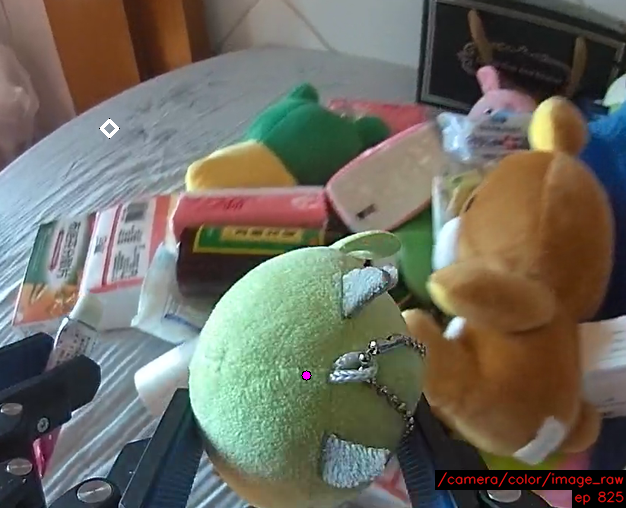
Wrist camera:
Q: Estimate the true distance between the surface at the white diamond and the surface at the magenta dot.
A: The distance is about 66.2 cm.
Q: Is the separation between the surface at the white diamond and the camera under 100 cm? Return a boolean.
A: true
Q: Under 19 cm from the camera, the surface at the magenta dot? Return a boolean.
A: true
